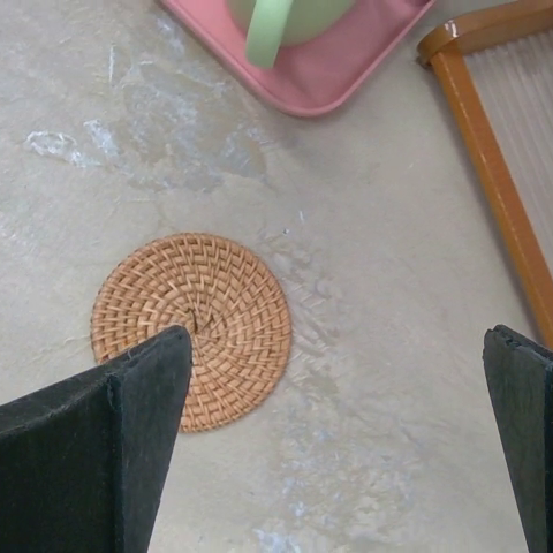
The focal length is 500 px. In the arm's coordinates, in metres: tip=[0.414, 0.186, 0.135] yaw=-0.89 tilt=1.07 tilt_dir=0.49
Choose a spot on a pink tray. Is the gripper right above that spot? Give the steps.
Pink tray: at (320, 69)
Spot straight below the gripper: (262, 344)
Error right in the picture: about 0.028 m
Error up in the picture: about 0.157 m
Picture right, in the arm's axes = (cos(yaw), sin(yaw)) = (cos(-0.89), sin(-0.89)) = (0.629, -0.777)
Picture up, in the arm's axes = (-sin(yaw), cos(yaw)) = (0.777, 0.629)
Move = error right * picture right + error up * picture up = 0.028 * (0.629, -0.777) + 0.157 * (0.777, 0.629) = (0.140, 0.077) m
New position = tip + move = (0.414, 0.186) + (0.140, 0.077) = (0.554, 0.263) m
Distance to move = sqrt(0.140^2 + 0.077^2) = 0.160 m
Lined up (within 0.02 m)? 0.160 >= 0.02, so no
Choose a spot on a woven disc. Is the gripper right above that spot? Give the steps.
Woven disc: at (191, 281)
Spot straight below the gripper: (262, 344)
Error right in the picture: about -0.037 m
Error up in the picture: about 0.031 m
Picture right, in the arm's axes = (cos(yaw), sin(yaw)) = (cos(-0.89), sin(-0.89)) = (0.629, -0.777)
Picture up, in the arm's axes = (-sin(yaw), cos(yaw)) = (0.777, 0.629)
Move = error right * picture right + error up * picture up = -0.037 * (0.629, -0.777) + 0.031 * (0.777, 0.629) = (0.001, 0.048) m
New position = tip + move = (0.414, 0.186) + (0.001, 0.048) = (0.415, 0.234) m
Distance to move = sqrt(0.001^2 + 0.048^2) = 0.048 m
Lined up (within 0.02 m)? 0.048 >= 0.02, so no
